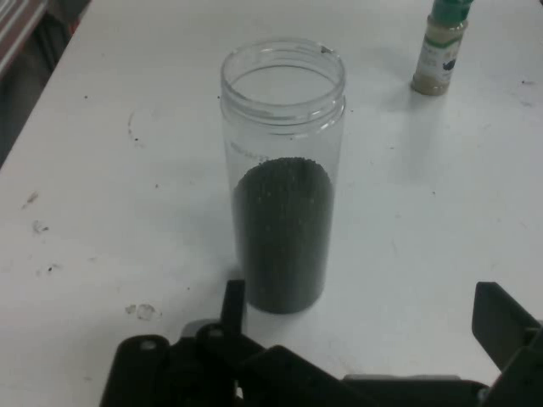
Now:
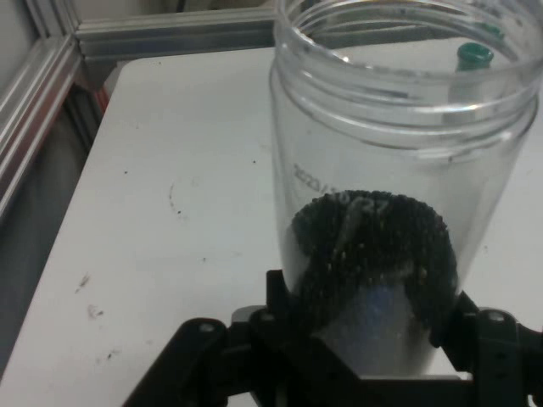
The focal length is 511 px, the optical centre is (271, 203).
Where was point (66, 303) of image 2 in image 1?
[12, 218]
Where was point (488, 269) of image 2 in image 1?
[432, 213]
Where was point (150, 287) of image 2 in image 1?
[98, 209]
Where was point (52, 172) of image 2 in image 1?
[19, 103]
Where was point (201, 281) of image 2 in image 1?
[150, 207]
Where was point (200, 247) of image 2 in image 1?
[153, 174]
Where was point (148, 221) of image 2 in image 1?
[103, 146]
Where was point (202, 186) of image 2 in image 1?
[162, 117]
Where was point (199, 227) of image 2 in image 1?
[155, 156]
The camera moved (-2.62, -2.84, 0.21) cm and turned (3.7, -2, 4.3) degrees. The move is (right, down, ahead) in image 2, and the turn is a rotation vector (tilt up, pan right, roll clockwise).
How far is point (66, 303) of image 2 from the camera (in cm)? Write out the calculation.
Same point in image 1: (12, 218)
Lens distortion: small
Corrected for the turn = (12, 218) rotated by (-3.7, 2, -4.3) degrees = (36, 269)
Disparity in y = 269 - 303 = -34 px
Pixels from centre = 269 - 203 = 66 px
Depth = (focal length * move down - pixels from centre * move ahead) / disparity = (511 * (-2.84) - 66 * 0.21) / (-34) = (-1451.24 - 13.86) / (-34) = -1465.1 / (-34) = 43.1 cm
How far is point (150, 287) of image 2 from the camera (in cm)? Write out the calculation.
Same point in image 1: (98, 209)
Lens distortion: small
Corrected for the turn = (98, 209) rotated by (-3.7, 2, -4.3) degrees = (119, 254)
Disparity in y = 254 - 287 = -33 px
Pixels from centre = 254 - 203 = 51 px
Depth = (focal length * move down - pixels from centre * move ahead) / disparity = (511 * (-2.84) - 51 * 0.21) / (-33) = (-1451.24 - 10.71) / (-33) = -1461.95 / (-33) = 44.3 cm
